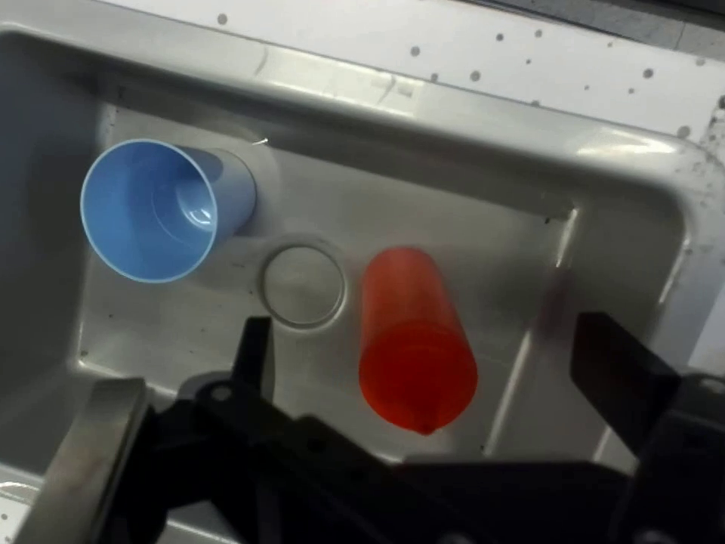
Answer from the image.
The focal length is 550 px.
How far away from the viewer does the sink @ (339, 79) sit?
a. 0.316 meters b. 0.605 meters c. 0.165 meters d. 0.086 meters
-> c
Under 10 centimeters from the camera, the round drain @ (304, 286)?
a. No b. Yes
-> a
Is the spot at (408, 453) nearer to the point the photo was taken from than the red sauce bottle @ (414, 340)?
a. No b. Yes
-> a
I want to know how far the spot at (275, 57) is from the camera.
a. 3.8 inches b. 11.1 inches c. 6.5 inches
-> c
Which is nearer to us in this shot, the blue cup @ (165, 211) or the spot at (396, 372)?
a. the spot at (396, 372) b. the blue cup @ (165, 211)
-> a
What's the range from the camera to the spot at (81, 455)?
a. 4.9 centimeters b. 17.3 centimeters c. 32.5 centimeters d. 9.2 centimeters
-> d
